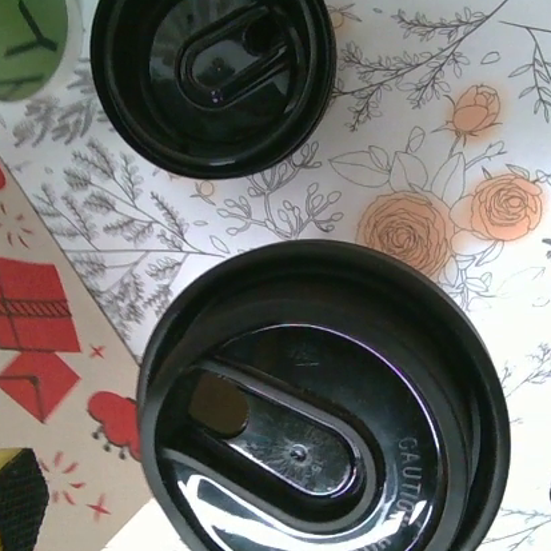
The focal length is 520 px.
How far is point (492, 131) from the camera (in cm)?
20.2
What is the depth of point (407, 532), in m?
0.114
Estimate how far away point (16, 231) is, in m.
0.241
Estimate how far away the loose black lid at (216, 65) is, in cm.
19.4
